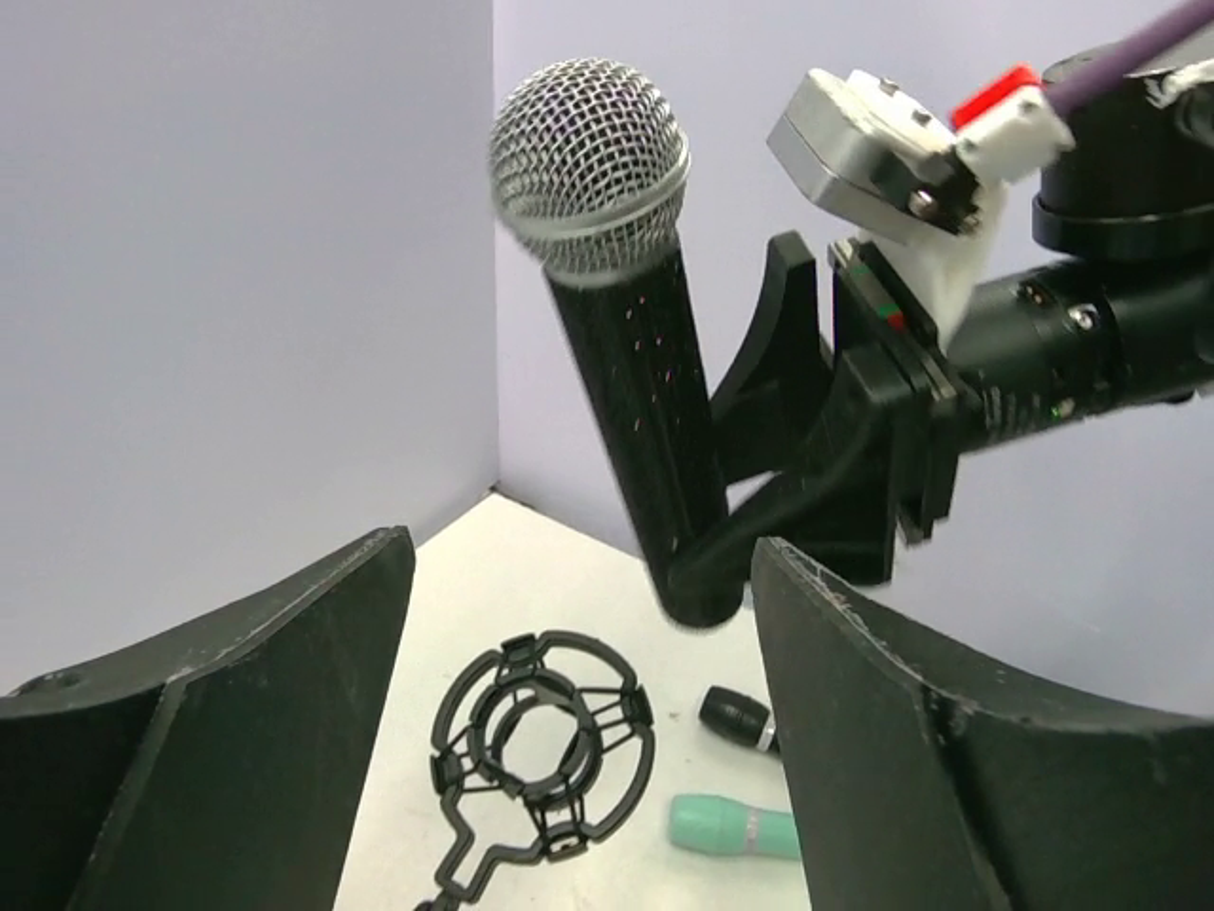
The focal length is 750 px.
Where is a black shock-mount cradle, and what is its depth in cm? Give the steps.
Location: (613, 716)
Opposite edges: (534, 863), (552, 631)
Apparent size = sqrt((552 - 534)^2 + (863 - 631)^2) = 233 px
True size ≈ 9.9 cm
Depth = focal length * true size / apparent size = 750 * 9.9 / 233 = 31.9 cm
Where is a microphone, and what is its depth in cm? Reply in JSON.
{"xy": [588, 143], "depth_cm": 17.1}
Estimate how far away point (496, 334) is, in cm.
95.1
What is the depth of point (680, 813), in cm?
62.0
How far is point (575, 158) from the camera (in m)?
0.172
